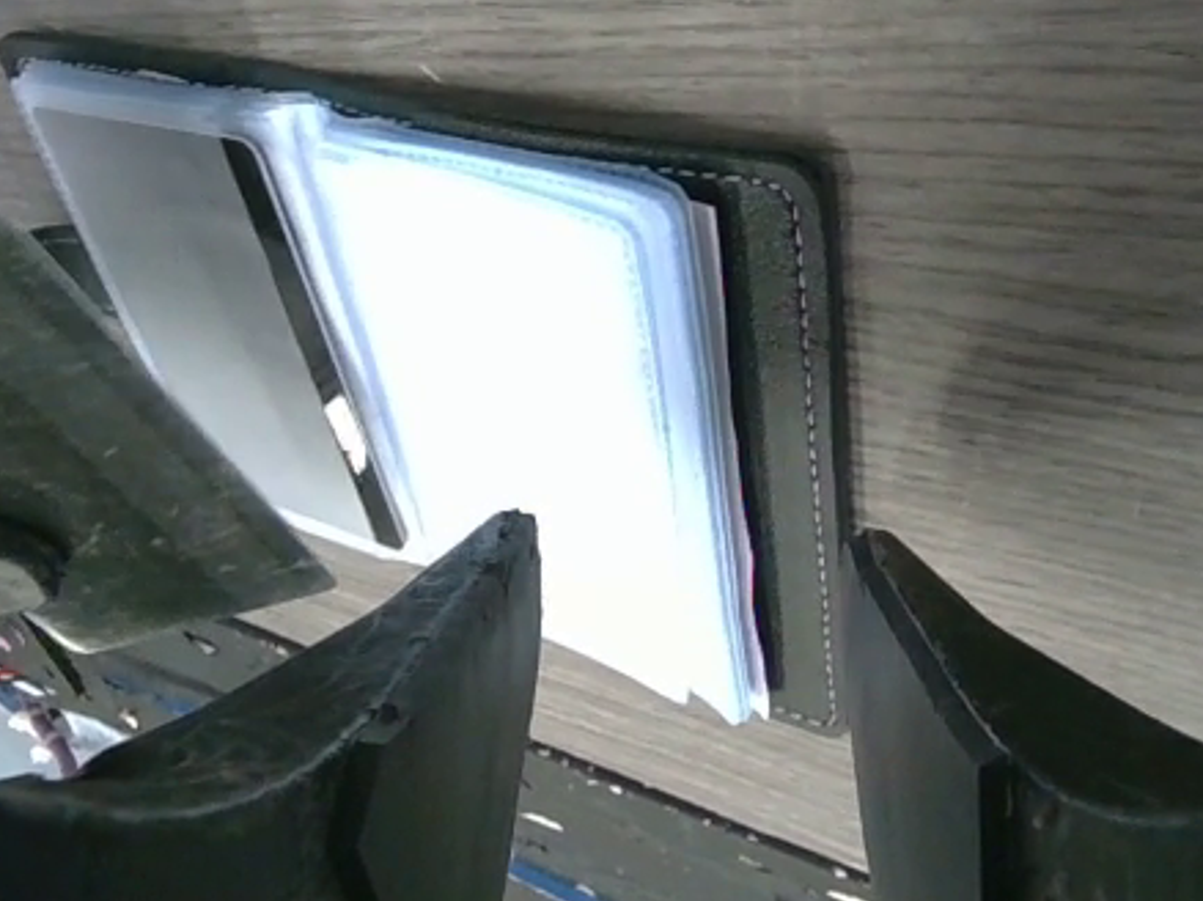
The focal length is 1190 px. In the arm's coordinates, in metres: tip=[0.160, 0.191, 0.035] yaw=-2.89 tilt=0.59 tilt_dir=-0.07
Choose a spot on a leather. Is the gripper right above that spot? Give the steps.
Leather: at (767, 193)
Spot straight below the gripper: (769, 454)
Error right in the picture ≈ -0.002 m
Error up in the picture ≈ 0.039 m
Picture right, in the arm's axes = (cos(yaw), sin(yaw)) = (cos(-2.89), sin(-2.89)) = (-0.969, -0.249)
Picture up, in the arm's axes = (-sin(yaw), cos(yaw)) = (0.249, -0.969)
Move = error right × picture right + error up × picture up = -0.002 × (-0.969, -0.249) + 0.039 × (0.249, -0.969) = (0.012, -0.037) m
Goal = tip + move = (0.160, 0.191) + (0.012, -0.037) = (0.172, 0.154) m
Distance to move = √(0.012² + (-0.037)²) = 0.039 m
Lined up (within 0.02 m)? 0.039 ≥ 0.02, so no
